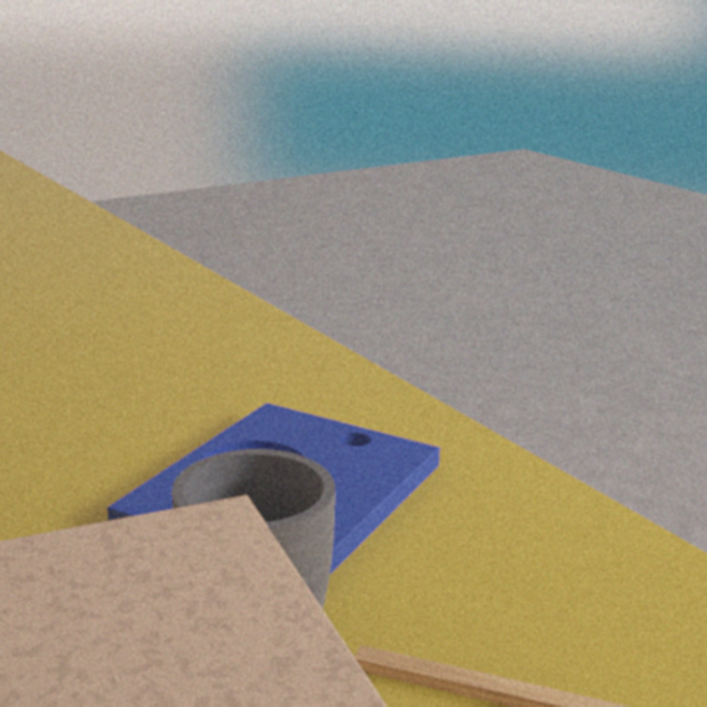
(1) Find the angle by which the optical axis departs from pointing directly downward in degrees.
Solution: 68
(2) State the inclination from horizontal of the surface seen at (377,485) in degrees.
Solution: 0
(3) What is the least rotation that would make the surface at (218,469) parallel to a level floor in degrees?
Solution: 89
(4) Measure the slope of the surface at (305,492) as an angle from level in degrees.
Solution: 89
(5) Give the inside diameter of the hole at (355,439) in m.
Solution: 0.017
